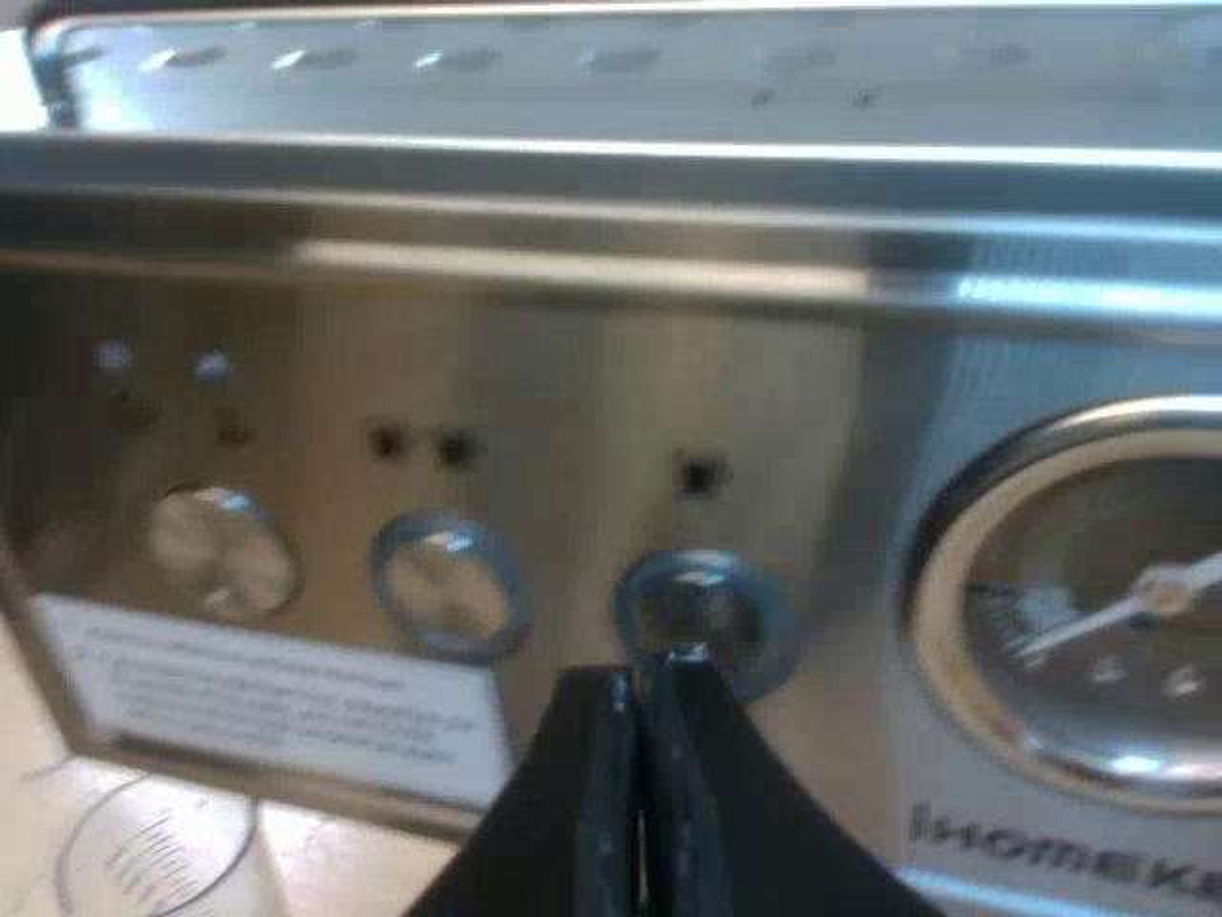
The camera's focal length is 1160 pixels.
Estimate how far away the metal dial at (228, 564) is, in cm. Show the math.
Physical size ≈ 1.9 cm
Edge pixels: (176, 491), (263, 614)
Size in the image = sqrt((263 - 176)^2 + (614 - 491)^2) = 151 px
Depth = focal length * physical size / size in the image = 1160 * 1.9 / 151 = 14.6 cm
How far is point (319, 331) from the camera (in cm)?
12.0
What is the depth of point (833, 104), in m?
0.103
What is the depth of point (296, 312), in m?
0.119
